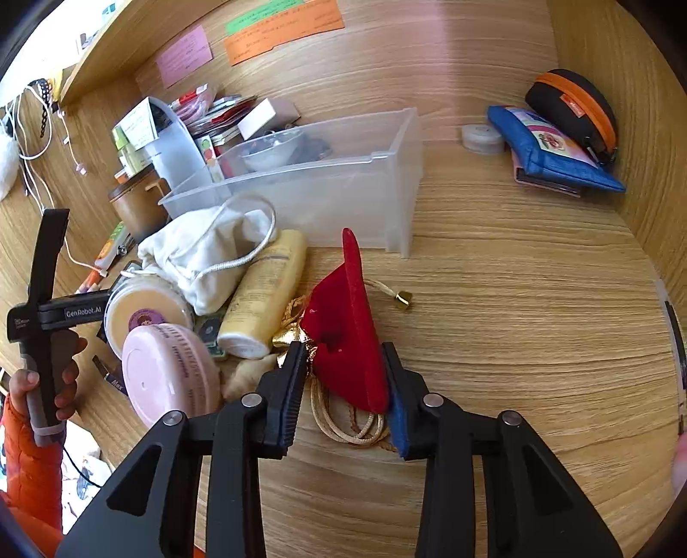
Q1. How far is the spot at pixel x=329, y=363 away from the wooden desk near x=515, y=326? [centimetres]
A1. 10.5

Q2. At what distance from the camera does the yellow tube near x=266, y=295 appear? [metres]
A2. 0.154

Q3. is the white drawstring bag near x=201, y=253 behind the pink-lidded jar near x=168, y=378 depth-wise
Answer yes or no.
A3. yes

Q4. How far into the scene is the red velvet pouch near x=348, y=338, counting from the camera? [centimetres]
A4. 11.8

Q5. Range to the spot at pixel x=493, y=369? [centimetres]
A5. 11.3

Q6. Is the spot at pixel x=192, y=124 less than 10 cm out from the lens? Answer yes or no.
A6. no

